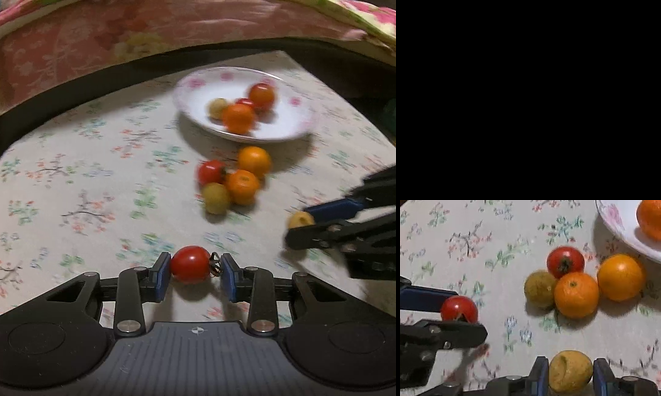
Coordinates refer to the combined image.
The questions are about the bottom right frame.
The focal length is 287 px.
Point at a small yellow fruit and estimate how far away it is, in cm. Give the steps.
Position in the image: (570, 371)
Edge pixels: (570, 350), (570, 394)
Size in pixels = 394 − 350 = 44 px
Real size ≈ 2.2 cm
Depth = focal length × real size ÷ size in pixels = 287 × 2.2 ÷ 44 = 14.4 cm
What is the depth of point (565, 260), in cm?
20.5
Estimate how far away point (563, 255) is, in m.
0.208
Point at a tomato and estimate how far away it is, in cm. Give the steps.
Position in the image: (565, 262)
Edge pixels: (546, 267), (582, 254)
Size in pixels = √((582 − 546)² + (267 − 254)²) = 38 px
Real size ≈ 2.7 cm
Depth = focal length × real size ÷ size in pixels = 287 × 2.7 ÷ 38 = 20.4 cm
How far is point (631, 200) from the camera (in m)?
0.248
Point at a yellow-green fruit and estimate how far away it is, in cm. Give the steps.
Position in the image: (540, 288)
Edge pixels: (537, 308), (542, 269)
Size in pixels = √((542 − 537)² + (308 − 269)²) = 39 px
Real size ≈ 2.8 cm
Depth = focal length × real size ÷ size in pixels = 287 × 2.8 ÷ 39 = 20.6 cm
